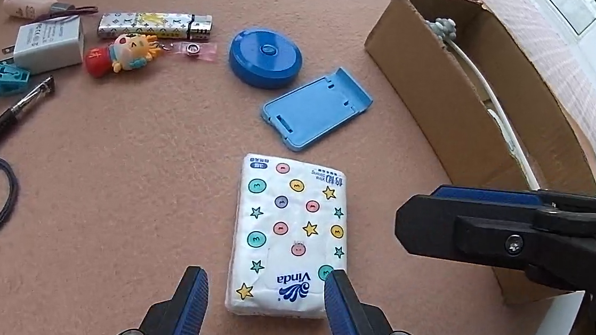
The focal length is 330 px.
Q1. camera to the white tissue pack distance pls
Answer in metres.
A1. 0.143 m

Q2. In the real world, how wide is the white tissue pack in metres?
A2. 0.052 m

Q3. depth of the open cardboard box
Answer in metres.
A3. 0.194 m

